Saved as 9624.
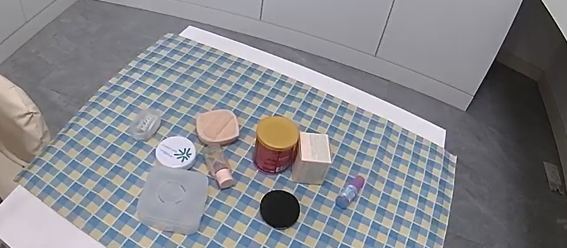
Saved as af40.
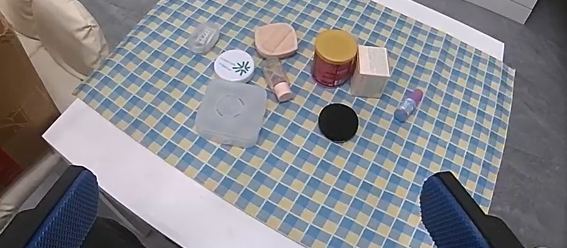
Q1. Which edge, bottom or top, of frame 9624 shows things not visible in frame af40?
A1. top

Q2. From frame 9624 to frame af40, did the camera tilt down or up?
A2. down

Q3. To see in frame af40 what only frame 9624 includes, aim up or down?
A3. up

